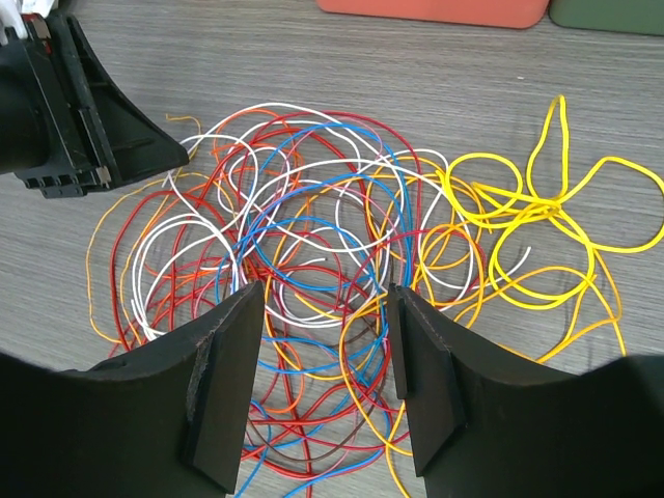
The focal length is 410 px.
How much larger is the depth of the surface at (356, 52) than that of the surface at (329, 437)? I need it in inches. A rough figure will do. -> 2 inches
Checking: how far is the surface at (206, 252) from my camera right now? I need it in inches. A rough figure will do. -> 13 inches
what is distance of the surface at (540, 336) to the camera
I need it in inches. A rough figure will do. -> 10 inches
